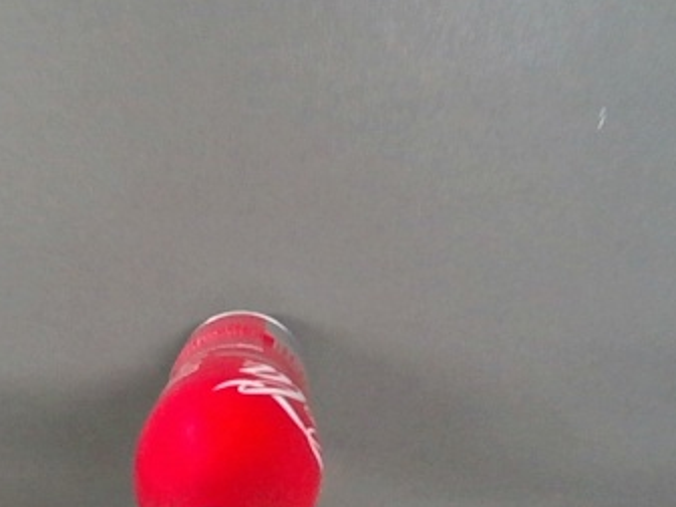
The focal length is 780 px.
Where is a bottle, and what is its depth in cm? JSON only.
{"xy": [228, 467], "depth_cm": 17.6}
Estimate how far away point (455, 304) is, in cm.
32.0
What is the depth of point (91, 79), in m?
0.304
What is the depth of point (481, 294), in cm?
31.9
